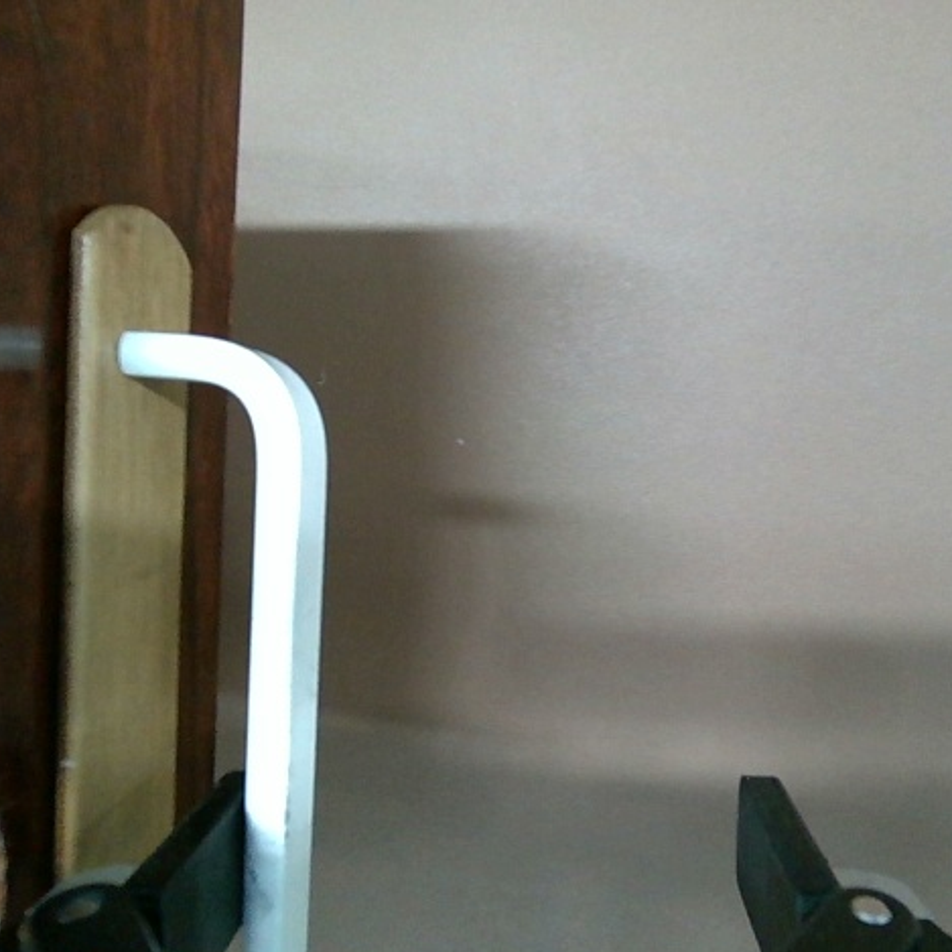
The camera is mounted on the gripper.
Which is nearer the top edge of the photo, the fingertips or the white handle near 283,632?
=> The white handle near 283,632 is closer to the top edge than the fingertips.
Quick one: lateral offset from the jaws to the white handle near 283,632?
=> It comes to 3.4 cm left.
